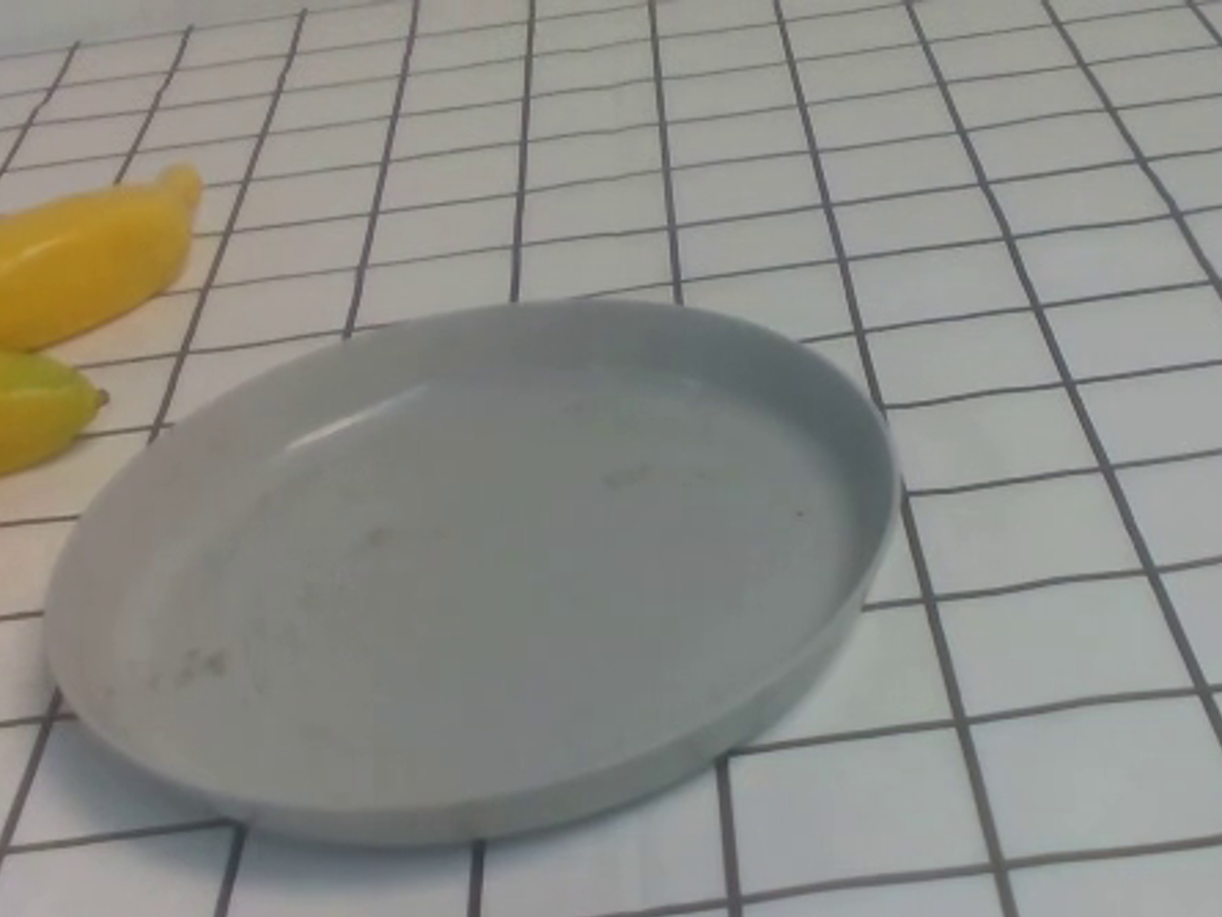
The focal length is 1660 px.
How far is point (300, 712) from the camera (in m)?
0.357
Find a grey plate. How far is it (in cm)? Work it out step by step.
Pixel: (473, 575)
Endpoints: (49, 660), (897, 490)
Size in pixels = √((897 - 49)² + (660 - 490)²) = 865 px
Physical size ≈ 18.7 cm
Distance from the camera = focal length · physical size / size in pixels = 1660 · 18.7 / 865 = 35.9 cm
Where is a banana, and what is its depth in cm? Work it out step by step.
Pixel: (20, 281)
Endpoints: (31, 210), (68, 337)
Size in pixels = √((68 - 31)² + (337 - 210)²) = 132 px
Physical size ≈ 3.7 cm
Distance from the camera = focal length · physical size / size in pixels = 1660 · 3.7 / 132 = 46.5 cm
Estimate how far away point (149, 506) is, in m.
0.404
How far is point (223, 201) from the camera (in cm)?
57.1
